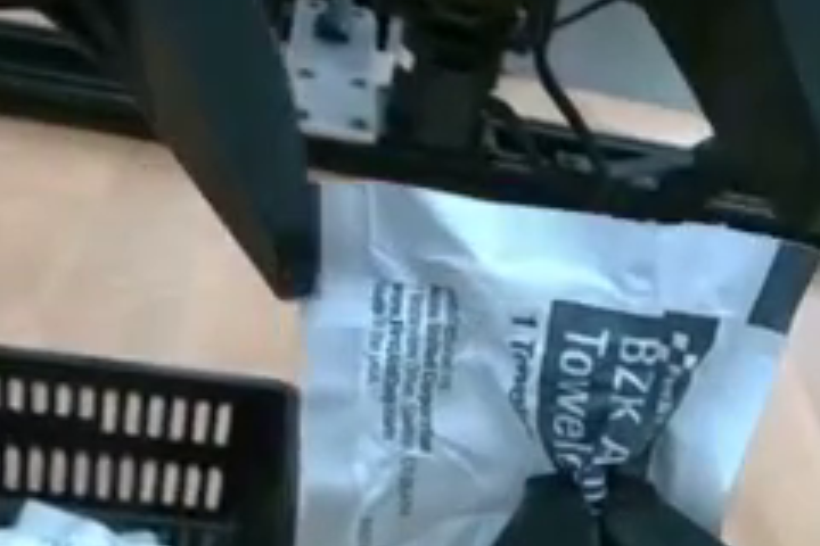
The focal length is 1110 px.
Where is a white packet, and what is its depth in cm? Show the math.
Position in the image: (534, 342)
Opposite edges: (306, 409), (740, 464)
Apparent size = √((740 - 306)² + (464 - 409)²) = 437 px
Physical size ≈ 4.3 cm
Depth = focal length × physical size / apparent size = 1110 × 4.3 / 437 = 10.9 cm
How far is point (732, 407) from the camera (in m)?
0.108
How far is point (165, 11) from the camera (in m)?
0.102
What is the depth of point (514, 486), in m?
0.109
